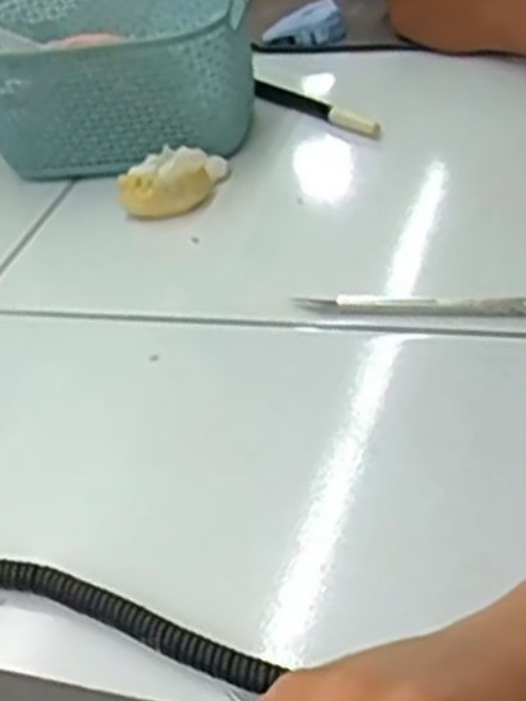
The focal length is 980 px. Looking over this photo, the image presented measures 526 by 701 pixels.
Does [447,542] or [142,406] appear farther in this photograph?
[142,406]

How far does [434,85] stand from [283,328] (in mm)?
258

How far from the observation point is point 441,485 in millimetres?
362

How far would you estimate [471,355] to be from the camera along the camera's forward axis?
423 mm

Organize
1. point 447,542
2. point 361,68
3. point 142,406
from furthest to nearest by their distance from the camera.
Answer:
point 361,68 > point 142,406 > point 447,542

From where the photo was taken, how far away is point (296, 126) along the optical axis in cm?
64.3

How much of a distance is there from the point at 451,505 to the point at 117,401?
172 mm

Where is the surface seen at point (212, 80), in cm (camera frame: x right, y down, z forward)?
(-2.7, -15.1, 56.5)

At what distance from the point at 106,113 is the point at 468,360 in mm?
276

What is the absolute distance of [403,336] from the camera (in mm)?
443

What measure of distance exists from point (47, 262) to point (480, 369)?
0.378 m

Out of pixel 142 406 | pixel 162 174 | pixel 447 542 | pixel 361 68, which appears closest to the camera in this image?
pixel 447 542

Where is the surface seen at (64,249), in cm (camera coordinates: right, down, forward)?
(-13.4, -6.8, 69.5)

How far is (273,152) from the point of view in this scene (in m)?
0.659

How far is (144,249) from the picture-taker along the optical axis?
0.698m

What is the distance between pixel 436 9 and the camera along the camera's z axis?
0.655m

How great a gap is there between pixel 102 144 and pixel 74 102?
0.029 meters

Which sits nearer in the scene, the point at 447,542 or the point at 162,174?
the point at 447,542

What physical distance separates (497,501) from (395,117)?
0.356 metres

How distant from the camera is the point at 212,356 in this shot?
462mm

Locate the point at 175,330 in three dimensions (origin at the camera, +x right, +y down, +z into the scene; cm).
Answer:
(-4.1, -0.9, 47.7)

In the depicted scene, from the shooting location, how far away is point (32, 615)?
13.99 inches

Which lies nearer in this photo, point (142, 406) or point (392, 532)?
point (392, 532)
